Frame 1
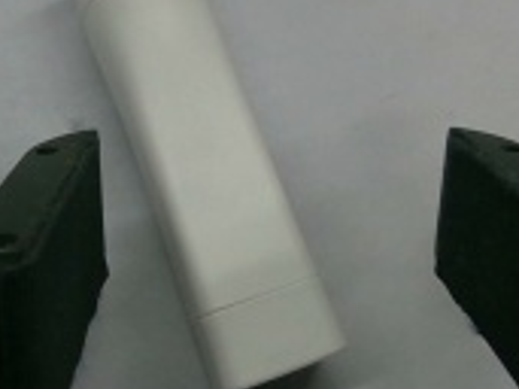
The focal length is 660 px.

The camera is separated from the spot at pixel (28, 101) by 13 cm.
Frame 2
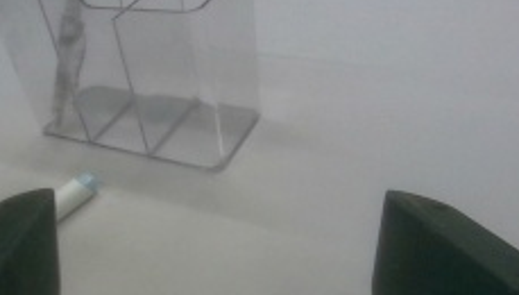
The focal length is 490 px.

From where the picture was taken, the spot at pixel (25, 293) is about 7 cm away.
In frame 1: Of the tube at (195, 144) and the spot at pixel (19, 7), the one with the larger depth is the spot at pixel (19, 7).
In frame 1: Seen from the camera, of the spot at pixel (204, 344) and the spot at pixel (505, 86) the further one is the spot at pixel (505, 86).
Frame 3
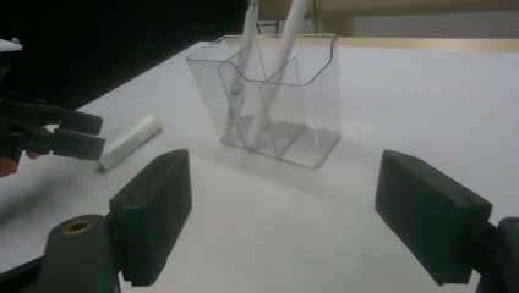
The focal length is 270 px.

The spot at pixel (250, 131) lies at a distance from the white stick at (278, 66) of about 7 cm.
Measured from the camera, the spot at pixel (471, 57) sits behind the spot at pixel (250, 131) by 7 cm.
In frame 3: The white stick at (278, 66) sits 24 cm from the camera.
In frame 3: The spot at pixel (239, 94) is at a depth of 24 cm.
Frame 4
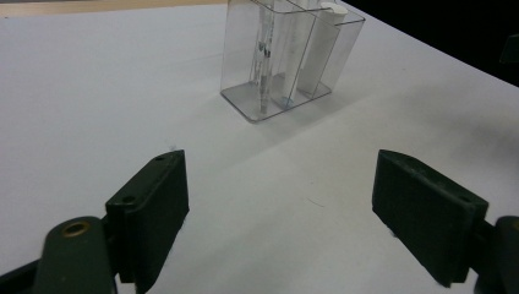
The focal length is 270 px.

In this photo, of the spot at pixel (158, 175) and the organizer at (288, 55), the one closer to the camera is the spot at pixel (158, 175).
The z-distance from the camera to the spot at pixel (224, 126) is 24 cm.
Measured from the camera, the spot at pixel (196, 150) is 22 cm away.
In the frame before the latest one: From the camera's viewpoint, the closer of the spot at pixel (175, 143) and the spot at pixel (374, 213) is the spot at pixel (374, 213).
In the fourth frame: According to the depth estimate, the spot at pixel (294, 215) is 19 cm from the camera.
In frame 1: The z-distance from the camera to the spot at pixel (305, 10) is 14 cm.
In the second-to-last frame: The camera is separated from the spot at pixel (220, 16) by 148 cm.
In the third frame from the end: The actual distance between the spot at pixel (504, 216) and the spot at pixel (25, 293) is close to 21 cm.
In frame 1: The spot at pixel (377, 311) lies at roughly 12 cm from the camera.
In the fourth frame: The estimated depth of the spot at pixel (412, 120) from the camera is 31 cm.
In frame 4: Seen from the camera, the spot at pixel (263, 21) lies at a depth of 19 cm.
